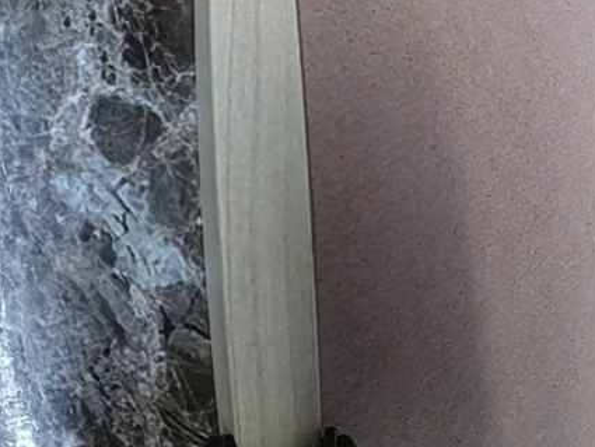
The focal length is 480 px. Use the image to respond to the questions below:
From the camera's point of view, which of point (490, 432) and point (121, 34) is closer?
point (121, 34)

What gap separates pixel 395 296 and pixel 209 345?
4.6 centimetres

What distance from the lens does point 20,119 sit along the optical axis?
96 millimetres

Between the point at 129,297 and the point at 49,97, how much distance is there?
0.050 metres

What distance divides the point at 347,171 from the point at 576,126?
83 mm

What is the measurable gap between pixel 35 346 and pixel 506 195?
126 mm

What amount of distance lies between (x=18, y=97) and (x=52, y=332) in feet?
0.182

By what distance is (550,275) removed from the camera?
0.423 ft

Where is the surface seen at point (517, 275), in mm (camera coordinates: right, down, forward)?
(62, 15, 125)

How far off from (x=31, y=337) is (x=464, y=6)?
142mm

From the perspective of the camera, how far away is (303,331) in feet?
0.292

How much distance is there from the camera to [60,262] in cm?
10.0

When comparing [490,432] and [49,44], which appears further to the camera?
[490,432]

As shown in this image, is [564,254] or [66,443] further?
[564,254]

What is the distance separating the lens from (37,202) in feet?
0.321

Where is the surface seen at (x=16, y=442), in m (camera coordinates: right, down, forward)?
(-0.068, 0.054, 0.095)

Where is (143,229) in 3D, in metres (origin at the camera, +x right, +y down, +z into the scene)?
(-0.035, 0.001, 0.106)

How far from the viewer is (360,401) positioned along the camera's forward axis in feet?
0.362

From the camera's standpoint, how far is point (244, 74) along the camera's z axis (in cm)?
8.7

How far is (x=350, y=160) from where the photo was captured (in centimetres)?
10.9

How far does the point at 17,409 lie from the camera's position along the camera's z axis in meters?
0.096
